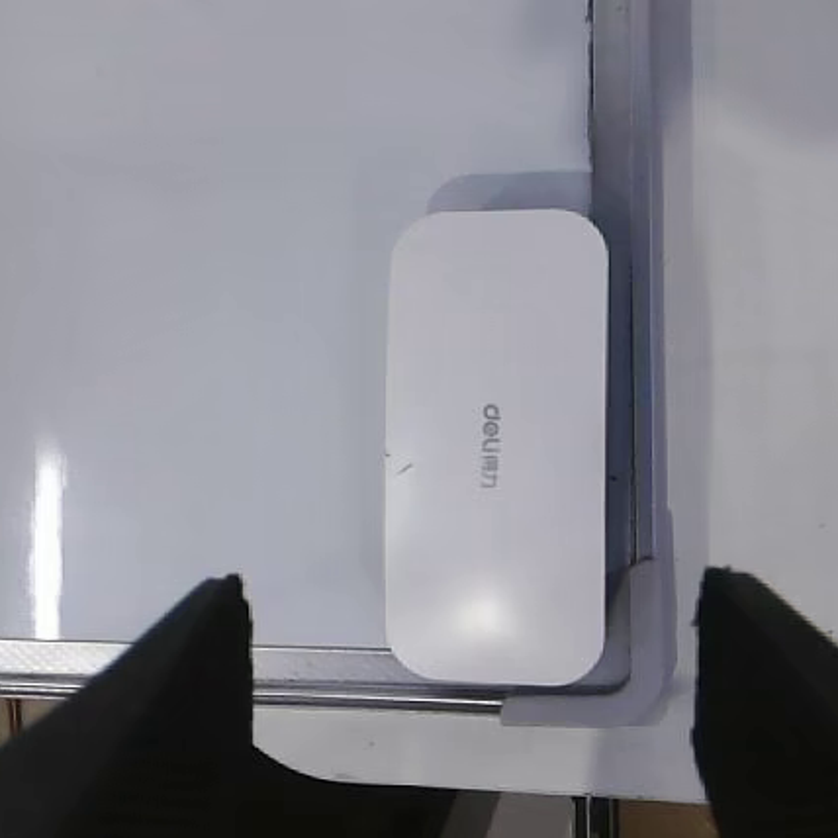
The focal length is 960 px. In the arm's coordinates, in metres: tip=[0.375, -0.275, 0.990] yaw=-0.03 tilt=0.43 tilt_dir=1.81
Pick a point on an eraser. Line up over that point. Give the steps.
Eraser: pixel (496, 447)
Spot straight below the gripper: (518, 520)
Offset right in the image ≈ -0.007 m
Offset up in the image ≈ 0.020 m
Image right, in the arm's axes = (cos(yaw), sin(yaw)) = (cos(-0.03), sin(-0.03)) = (1.000, -0.030)
Image up, in the arm's axes = (-sin(yaw), cos(yaw)) = (0.030, 1.000)
Move = offset right × image right + offset up × image up = -0.007 × (1.000, -0.030) + 0.020 × (0.030, 1.000) = (-0.006, 0.020) m
New position = tip + move = (0.375, -0.275) + (-0.006, 0.020) = (0.369, -0.255) m
Length of the move = √((-0.006)² + 0.020²) = 0.021 m
Already lined up (within 0.02 m)? 0.021 ≥ 0.02, so no
